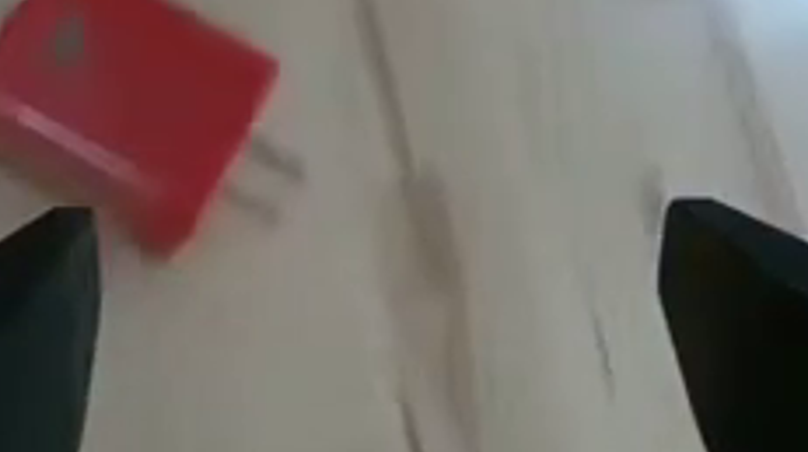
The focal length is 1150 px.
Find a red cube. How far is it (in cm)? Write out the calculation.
Location: (117, 99)
Edge pixels: (1, 29), (280, 196)
Span in pixels = √((280 − 1)² + (196 − 29)²) = 325 px
Physical span ≈ 7.4 cm
Depth = focal length × physical span / span in pixels = 1150 × 7.4 / 325 = 26.2 cm
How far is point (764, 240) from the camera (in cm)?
9.4
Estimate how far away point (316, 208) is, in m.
0.269
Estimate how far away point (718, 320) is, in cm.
9.5
